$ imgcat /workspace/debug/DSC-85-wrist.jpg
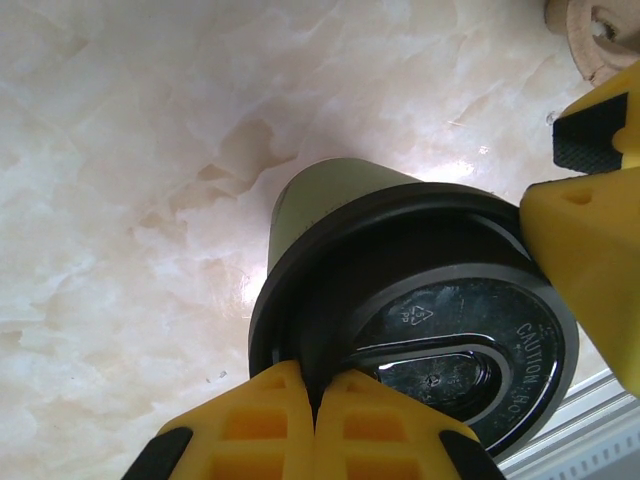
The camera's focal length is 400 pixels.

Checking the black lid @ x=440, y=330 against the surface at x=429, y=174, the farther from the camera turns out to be the surface at x=429, y=174.
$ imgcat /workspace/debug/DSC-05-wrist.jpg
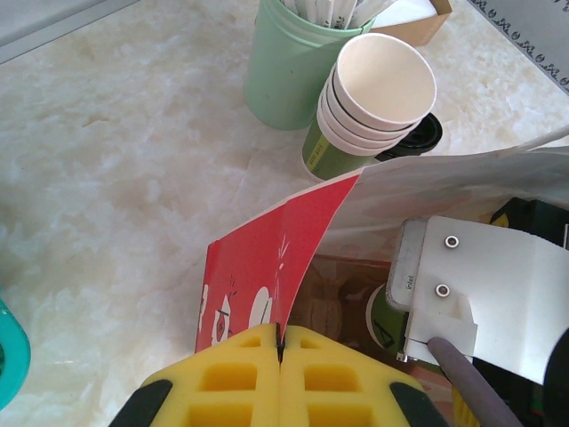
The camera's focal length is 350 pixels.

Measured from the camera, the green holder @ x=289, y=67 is 33.5 cm away.
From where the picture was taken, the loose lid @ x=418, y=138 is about 41.9 cm away.
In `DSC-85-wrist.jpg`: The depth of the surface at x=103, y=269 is 19.1 cm.
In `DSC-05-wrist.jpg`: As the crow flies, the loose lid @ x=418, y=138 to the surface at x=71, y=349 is 42.9 cm.
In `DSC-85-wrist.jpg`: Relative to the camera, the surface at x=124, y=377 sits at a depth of 22.0 cm.
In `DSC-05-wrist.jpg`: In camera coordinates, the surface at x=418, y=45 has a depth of 52.0 cm.
